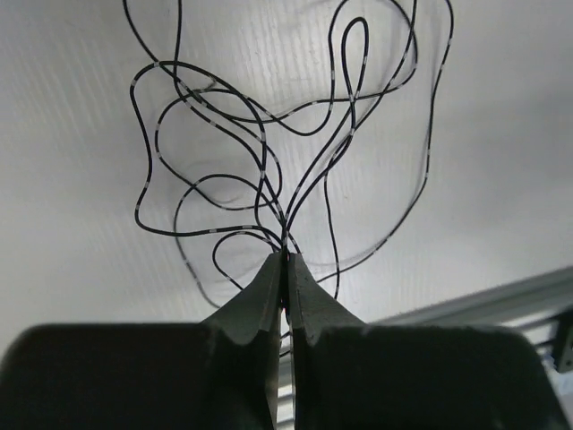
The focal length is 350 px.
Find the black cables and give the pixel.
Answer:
(269, 170)

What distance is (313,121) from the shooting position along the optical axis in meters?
0.177

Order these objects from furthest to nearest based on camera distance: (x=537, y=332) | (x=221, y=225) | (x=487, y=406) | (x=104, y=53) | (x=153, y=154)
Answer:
(x=537, y=332)
(x=221, y=225)
(x=153, y=154)
(x=104, y=53)
(x=487, y=406)

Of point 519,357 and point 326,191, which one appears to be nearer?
point 519,357

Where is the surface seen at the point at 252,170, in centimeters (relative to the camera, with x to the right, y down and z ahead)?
(-1.2, -2.9, 18.4)

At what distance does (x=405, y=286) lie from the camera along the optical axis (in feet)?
0.791

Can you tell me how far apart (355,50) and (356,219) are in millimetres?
93

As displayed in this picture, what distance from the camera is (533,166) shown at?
0.212 metres

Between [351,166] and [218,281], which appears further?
[218,281]

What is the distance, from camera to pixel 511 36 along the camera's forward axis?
171mm

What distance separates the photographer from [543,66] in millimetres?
181

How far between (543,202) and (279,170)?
0.186 metres

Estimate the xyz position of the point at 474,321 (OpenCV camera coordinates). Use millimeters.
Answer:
(164, 77, 276)

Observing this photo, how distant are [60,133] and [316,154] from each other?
0.124 meters

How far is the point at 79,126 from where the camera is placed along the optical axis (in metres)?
0.161

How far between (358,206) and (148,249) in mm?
123

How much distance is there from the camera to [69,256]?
189 millimetres

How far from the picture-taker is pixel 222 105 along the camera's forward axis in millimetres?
167
